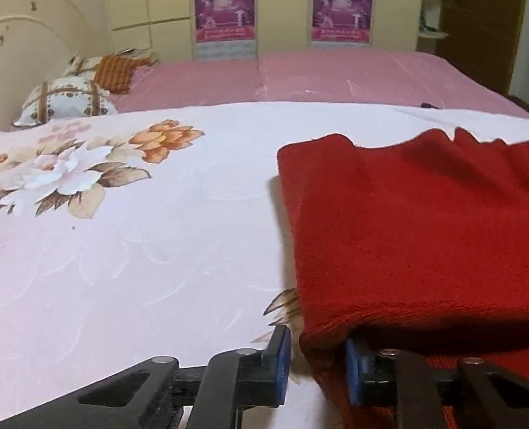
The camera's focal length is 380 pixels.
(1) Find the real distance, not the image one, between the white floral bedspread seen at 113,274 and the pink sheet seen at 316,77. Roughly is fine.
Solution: 1.3 metres
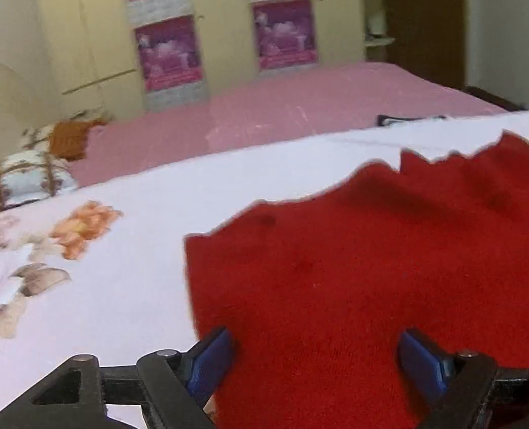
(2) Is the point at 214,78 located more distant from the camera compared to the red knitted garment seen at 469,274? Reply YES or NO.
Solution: YES
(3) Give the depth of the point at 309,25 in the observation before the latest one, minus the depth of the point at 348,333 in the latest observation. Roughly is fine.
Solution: 2.2 metres
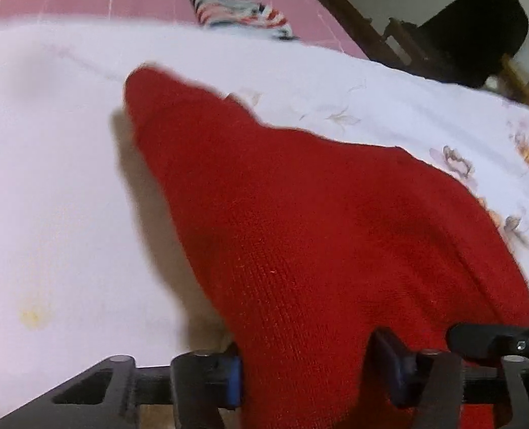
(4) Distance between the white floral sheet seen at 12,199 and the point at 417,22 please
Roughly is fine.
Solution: 2.9 metres
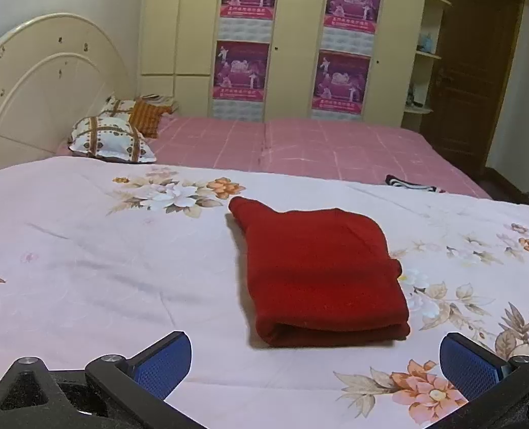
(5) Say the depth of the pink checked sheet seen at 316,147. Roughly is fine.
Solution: 1.7 metres
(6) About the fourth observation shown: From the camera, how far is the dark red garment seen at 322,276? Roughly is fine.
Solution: 0.4 metres
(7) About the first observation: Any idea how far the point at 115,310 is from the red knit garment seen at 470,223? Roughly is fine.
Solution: 0.2 metres
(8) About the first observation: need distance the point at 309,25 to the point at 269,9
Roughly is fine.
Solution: 0.3 metres
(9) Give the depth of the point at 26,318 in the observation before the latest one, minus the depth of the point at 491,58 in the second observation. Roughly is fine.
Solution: -2.7 metres
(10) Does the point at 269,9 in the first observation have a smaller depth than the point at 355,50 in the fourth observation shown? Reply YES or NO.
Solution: YES
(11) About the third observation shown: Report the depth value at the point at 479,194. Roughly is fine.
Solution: 0.3 metres
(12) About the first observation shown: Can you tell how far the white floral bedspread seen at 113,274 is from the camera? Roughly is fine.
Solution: 0.2 metres
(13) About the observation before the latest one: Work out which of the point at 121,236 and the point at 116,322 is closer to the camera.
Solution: the point at 116,322
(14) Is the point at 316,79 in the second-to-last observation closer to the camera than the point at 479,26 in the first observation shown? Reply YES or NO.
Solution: YES
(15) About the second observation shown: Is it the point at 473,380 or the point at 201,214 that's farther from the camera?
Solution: the point at 201,214
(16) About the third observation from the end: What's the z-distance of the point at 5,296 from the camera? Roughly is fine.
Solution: 0.2 metres
